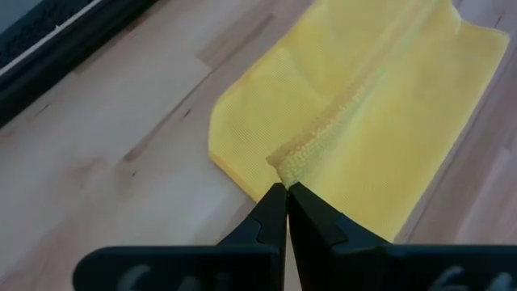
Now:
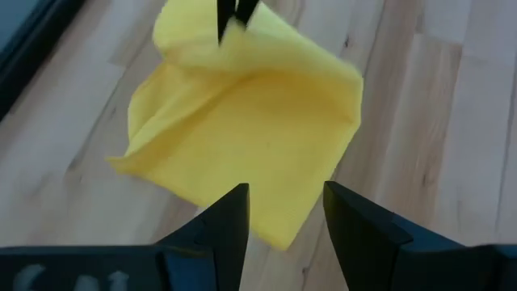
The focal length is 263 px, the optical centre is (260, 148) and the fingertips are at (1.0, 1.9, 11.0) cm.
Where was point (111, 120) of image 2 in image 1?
[183, 120]
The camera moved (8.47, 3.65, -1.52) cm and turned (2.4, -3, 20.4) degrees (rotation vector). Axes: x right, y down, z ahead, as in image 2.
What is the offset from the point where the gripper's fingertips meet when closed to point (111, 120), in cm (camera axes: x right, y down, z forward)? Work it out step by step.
Same point in image 1: (183, 120)
Lens distortion: small
Corrected for the turn = (183, 120) rotated by (-2.4, 3, -20.4) degrees = (195, 157)
Shift in x = 195 - 111 = 84 px
Pixels from centre = 195 - 260 = -65 px
Depth = (focal length * move right - pixels from centre * move ahead) / shift = (263 * 8.47 - (-65) * (-1.52)) / 84 = (2227.61 - 98.8) / 84 = 2128.81 / 84 = 25.3 cm
Right of the camera ≈ -14.5 cm
Down from the camera ≈ -2.8 cm
Offset = (right, down, depth) - fingertips = (-14.5, -2.8, 25.3) - (1.0, 1.9, 11.0) = (-15.5, -4.7, 14.3) cm
Between the fingers? no
